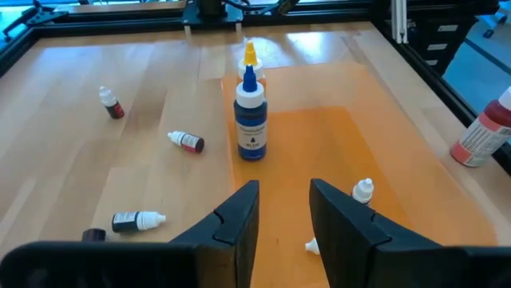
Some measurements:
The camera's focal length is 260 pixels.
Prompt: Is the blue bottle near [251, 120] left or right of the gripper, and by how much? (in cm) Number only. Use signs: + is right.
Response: -1.8

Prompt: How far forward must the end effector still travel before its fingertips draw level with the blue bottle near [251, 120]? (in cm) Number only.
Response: 16.0

